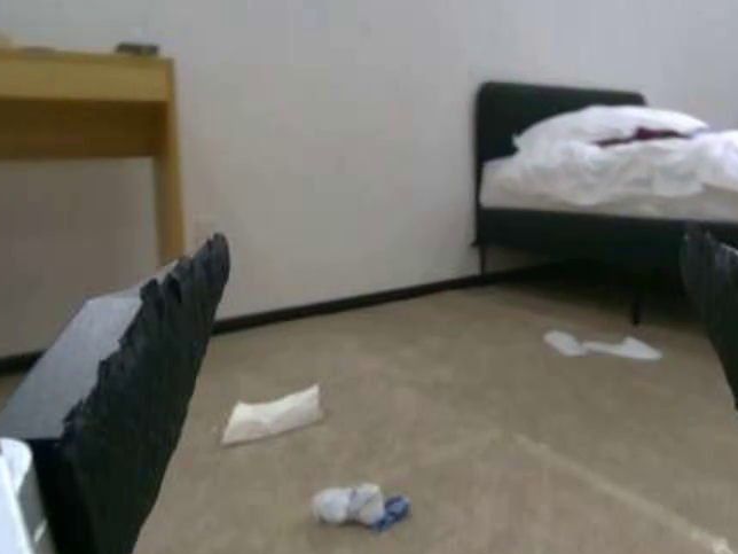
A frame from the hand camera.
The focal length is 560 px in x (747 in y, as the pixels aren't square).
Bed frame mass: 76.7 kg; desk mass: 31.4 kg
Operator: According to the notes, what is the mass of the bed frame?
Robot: 76.7 kg
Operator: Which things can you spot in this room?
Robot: A bed, a wooden desk, white items on the carpet, and black gripper jaws.
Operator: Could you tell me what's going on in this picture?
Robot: A gripper's black jaws frame a carpeted bedroom with a bed, a wooden desk and a few white items scattered on the floor.
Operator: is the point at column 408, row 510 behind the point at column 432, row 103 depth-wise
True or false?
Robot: False.
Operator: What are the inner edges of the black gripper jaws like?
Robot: They are jagged, with a row of rough ridges.
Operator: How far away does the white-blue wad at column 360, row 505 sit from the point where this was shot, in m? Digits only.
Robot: 1.09
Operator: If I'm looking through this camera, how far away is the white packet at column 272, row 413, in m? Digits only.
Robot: 1.51
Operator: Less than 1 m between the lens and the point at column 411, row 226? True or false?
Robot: False.
